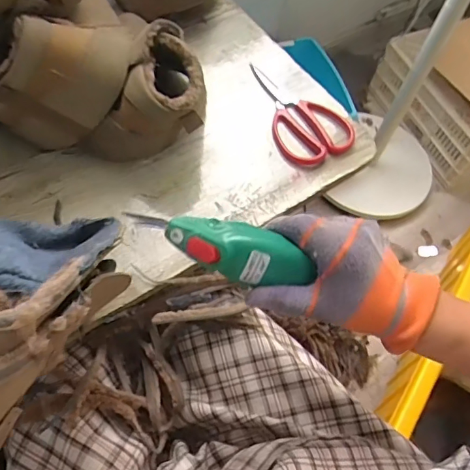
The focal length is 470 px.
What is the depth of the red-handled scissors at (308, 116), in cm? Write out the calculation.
Opposite edges: (251, 70), (355, 131)
True size across the line of sight ≈ 16.2 cm
Size in the image = √((355 - 251)² + (131 - 70)²) = 121 px
Distance = focal length × true size / size in the image = 470 × 16.2 / 121 = 62.9 cm
